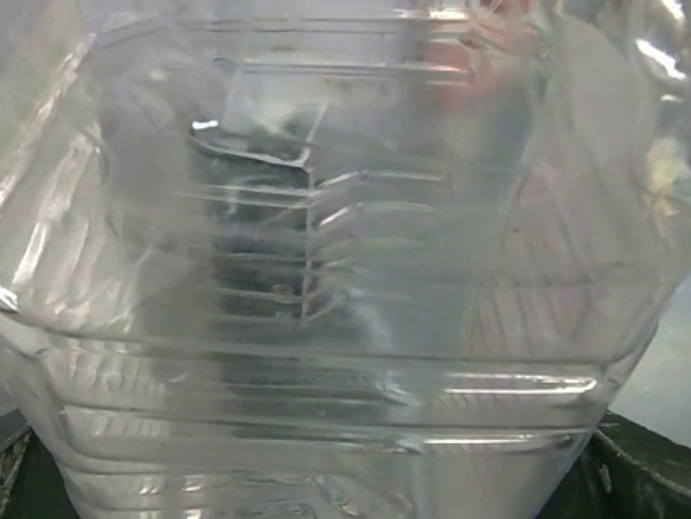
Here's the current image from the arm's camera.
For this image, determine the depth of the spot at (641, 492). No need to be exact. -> Approx. 8 centimeters
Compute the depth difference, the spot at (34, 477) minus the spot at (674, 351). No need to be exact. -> Approx. -49 centimeters
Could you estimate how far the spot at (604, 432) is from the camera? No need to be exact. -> Approx. 10 centimeters
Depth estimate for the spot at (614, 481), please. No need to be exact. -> Approx. 9 centimeters
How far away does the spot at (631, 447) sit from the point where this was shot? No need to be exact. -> Approx. 9 centimeters
